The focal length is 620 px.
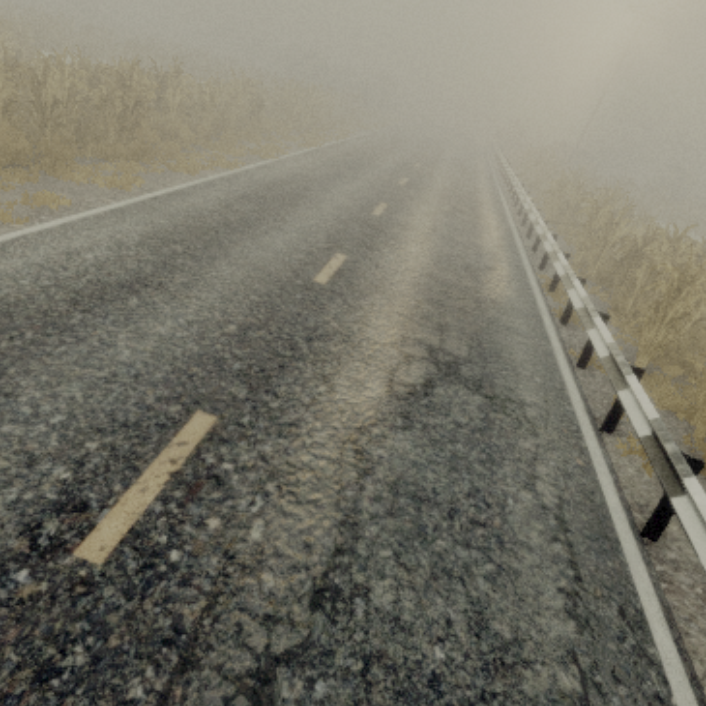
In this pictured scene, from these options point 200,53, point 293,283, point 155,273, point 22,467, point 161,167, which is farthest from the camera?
point 200,53

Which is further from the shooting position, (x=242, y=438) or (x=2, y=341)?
(x=2, y=341)

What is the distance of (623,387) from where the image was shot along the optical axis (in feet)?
21.9

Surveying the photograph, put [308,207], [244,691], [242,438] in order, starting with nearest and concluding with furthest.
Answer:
[244,691]
[242,438]
[308,207]

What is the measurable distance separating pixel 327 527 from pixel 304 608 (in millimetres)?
738

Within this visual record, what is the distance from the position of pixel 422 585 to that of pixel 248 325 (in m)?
3.69

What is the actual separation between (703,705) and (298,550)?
2712mm

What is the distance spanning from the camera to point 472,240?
14669 millimetres

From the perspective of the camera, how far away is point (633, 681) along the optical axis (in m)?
3.78

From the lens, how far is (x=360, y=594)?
12.2 ft

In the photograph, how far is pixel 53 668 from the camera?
2.78 m

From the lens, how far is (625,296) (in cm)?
1262

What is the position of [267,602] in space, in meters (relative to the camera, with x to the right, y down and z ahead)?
(-0.48, 1.41, 3.46)

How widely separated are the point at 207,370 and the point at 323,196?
381 inches

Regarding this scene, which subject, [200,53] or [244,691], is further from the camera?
[200,53]

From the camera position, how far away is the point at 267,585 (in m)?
3.57

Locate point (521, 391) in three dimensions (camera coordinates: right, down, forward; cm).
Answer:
(199, 46, 735)

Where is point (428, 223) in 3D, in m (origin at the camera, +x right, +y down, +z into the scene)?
(1.80, -3.09, 14.91)

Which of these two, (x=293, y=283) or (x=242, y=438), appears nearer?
(x=242, y=438)

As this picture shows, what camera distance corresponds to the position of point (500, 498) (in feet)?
16.9

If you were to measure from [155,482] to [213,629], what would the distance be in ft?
3.97

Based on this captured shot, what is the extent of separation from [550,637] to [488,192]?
2236cm
